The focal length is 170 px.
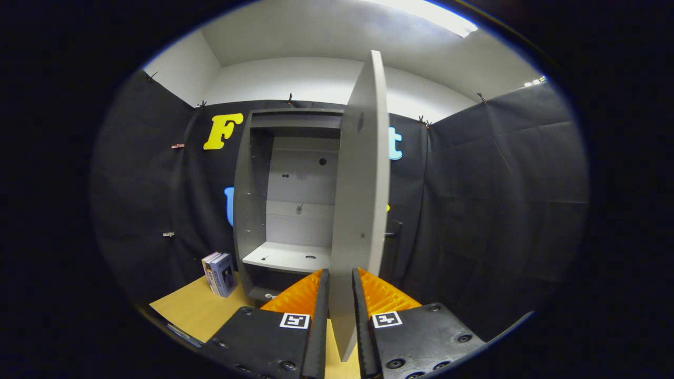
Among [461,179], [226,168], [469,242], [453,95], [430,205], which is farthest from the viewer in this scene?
[453,95]

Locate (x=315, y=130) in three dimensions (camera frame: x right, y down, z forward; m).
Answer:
(-0.103, -0.298, 0.629)

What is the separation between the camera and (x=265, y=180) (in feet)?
2.51

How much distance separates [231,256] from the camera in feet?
2.98

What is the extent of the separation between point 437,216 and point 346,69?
5.192ft

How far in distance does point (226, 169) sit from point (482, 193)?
4.920 feet

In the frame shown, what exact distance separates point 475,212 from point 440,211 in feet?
0.94

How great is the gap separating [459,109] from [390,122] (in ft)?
3.48

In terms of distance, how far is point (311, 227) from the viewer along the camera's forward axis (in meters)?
0.82

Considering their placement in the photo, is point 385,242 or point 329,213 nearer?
point 329,213

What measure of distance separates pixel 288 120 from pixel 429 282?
4.335ft

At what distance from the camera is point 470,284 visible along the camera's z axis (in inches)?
23.69

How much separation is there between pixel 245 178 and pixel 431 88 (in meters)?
1.94

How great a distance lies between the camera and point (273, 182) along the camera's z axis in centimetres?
80.9

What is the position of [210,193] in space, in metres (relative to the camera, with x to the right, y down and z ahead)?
(-0.860, -0.022, 0.899)

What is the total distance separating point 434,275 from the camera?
90.6cm

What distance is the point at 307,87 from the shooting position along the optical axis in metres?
1.07

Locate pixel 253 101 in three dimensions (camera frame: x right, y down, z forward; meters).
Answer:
(-0.651, -0.800, 0.969)

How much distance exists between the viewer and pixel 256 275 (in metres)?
0.64

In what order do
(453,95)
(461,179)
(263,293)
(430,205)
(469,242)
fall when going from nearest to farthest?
(263,293), (469,242), (461,179), (430,205), (453,95)

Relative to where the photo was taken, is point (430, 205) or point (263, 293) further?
point (430, 205)

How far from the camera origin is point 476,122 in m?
0.67

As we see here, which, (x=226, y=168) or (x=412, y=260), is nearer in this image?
(x=226, y=168)
